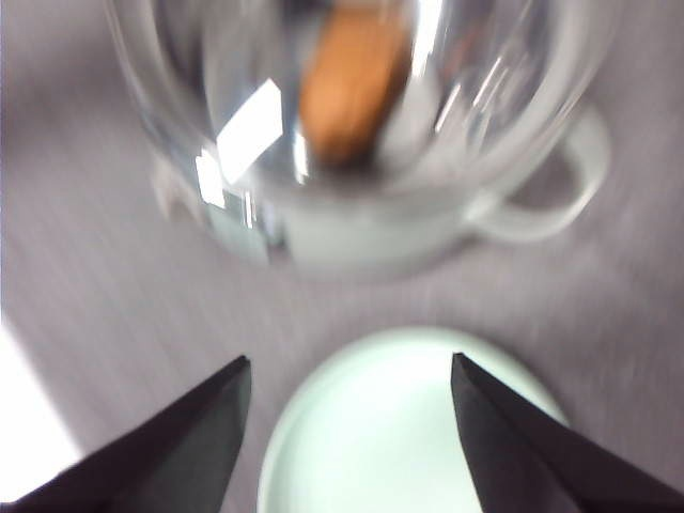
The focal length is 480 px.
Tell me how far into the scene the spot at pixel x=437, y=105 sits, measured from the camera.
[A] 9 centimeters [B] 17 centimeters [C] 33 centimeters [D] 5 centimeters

C

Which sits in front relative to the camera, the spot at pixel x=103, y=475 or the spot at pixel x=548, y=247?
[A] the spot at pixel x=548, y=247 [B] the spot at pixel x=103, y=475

B

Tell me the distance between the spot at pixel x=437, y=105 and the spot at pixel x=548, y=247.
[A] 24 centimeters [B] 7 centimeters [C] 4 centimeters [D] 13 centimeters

D

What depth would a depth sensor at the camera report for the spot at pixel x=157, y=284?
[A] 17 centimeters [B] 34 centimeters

B

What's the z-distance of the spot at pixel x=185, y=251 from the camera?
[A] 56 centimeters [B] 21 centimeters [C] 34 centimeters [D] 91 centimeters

C

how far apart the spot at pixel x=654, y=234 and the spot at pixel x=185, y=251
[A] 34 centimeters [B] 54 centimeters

A

